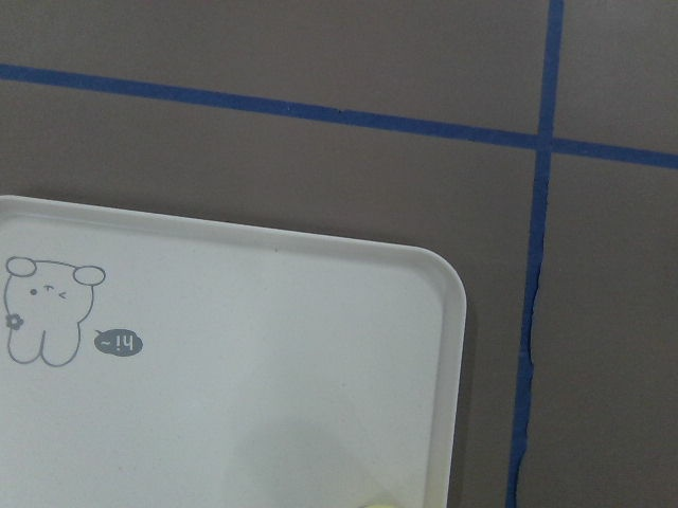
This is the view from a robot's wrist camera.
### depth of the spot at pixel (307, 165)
312 millimeters

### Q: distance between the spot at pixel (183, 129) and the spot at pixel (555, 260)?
249 millimeters

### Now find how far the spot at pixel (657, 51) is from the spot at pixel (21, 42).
415 millimeters

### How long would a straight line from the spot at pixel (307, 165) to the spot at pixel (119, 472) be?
217 millimeters

